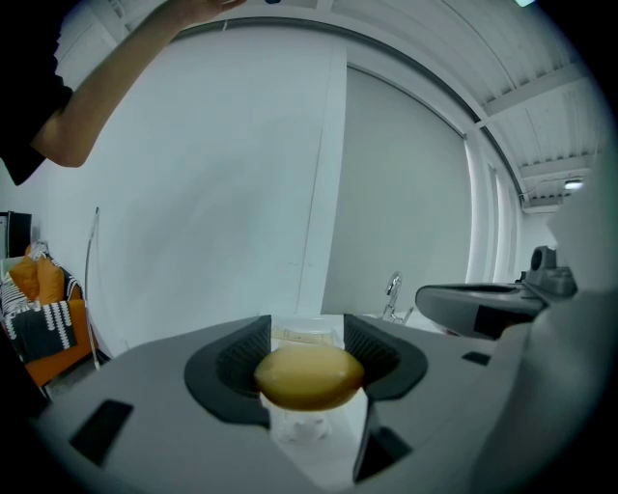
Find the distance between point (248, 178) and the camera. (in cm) 46.5 cm
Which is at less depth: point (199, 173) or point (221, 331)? point (221, 331)
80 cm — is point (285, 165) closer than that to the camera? yes
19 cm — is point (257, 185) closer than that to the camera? no
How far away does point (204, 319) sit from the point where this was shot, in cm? 44.9 cm
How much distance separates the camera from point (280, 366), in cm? 6.0 cm
